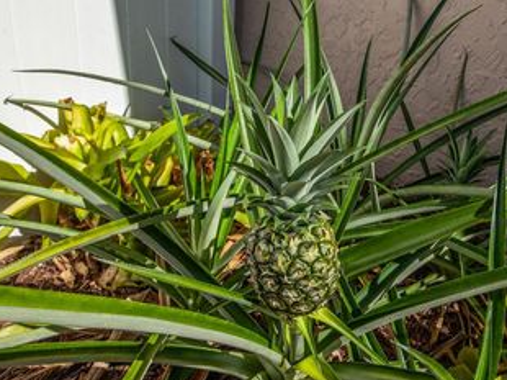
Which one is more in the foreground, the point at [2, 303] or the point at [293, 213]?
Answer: the point at [2, 303]
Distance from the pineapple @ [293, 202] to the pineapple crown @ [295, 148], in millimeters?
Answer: around 72mm
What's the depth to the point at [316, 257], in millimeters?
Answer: around 720mm
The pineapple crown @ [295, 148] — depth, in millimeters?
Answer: around 710mm
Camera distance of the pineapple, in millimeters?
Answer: around 749mm
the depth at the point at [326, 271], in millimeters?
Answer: around 728mm
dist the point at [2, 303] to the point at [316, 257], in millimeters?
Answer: around 327mm
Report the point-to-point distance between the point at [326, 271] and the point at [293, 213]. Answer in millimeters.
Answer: around 76mm
